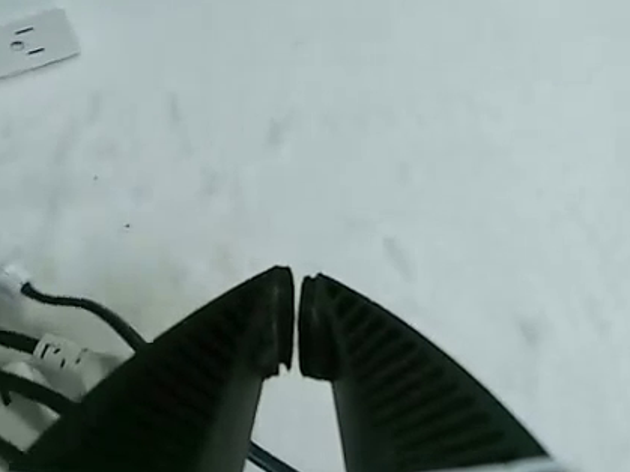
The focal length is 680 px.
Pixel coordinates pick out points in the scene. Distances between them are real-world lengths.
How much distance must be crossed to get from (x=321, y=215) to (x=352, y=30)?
0.291 ft

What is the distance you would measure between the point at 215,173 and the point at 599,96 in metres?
0.156

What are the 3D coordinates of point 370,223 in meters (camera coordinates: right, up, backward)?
(0.020, 0.005, -0.246)

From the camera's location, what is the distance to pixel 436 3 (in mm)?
289

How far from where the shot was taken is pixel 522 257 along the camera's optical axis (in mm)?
241

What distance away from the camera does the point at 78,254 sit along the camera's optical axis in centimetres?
24.2

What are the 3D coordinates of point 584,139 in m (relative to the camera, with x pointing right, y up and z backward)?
(0.105, 0.038, -0.260)

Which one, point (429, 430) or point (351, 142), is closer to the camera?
point (429, 430)

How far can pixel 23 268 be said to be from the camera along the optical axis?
0.747 feet

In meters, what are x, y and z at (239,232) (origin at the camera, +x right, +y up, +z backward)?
(-0.027, 0.001, -0.245)

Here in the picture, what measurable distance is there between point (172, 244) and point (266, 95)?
72 millimetres

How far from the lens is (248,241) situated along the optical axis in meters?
0.244

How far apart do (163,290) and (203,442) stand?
0.497ft

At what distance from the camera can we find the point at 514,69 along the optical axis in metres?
0.274

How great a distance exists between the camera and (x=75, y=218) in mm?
248

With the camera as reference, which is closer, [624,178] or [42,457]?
[42,457]

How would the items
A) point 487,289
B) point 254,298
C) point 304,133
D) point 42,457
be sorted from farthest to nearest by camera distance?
point 304,133, point 487,289, point 254,298, point 42,457

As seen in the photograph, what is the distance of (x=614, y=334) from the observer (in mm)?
229

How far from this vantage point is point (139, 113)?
0.267 m

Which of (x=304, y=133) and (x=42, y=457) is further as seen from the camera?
(x=304, y=133)

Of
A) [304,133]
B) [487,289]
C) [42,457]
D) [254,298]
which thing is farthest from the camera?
[304,133]

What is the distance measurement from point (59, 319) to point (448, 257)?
13.4cm

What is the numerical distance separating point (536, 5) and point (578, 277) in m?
0.126
